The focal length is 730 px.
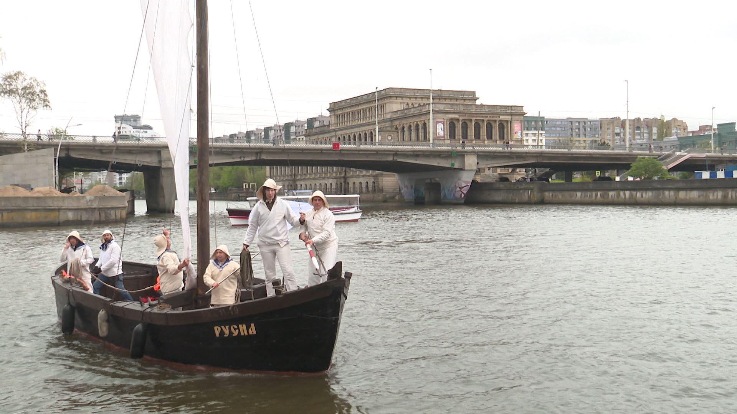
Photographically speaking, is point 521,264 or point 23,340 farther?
point 521,264

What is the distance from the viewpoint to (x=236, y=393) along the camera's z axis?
1128 centimetres

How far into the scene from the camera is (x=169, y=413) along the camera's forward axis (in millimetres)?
10641

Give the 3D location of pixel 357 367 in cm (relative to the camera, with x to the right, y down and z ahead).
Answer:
(-18, 279, 1258)

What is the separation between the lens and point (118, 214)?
5638 centimetres

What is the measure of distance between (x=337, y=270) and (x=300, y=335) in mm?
1346

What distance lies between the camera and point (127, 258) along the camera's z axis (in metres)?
29.3

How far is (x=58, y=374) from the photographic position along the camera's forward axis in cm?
1270

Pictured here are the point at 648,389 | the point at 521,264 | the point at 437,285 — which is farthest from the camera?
the point at 521,264

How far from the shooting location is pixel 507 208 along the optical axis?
243 ft

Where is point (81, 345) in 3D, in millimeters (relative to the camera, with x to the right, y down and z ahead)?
(-5686, 2757, 14398)

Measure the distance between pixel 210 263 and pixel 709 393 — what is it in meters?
8.23

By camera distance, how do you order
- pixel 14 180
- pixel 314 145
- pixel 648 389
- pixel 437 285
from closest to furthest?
pixel 648 389, pixel 437 285, pixel 14 180, pixel 314 145

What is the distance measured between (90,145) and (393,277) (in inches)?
1930

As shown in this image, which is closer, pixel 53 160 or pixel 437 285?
pixel 437 285

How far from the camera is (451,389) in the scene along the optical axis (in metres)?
11.4

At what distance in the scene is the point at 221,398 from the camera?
1112cm

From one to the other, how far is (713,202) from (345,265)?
49.4 meters

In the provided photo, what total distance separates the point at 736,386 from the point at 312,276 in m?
6.94

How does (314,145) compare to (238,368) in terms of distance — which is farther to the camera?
(314,145)

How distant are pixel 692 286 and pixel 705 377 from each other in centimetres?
914

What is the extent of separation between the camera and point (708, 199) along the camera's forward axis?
65.2 meters

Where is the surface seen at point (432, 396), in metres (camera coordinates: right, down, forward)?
(0.98, 2.89, 11.07)
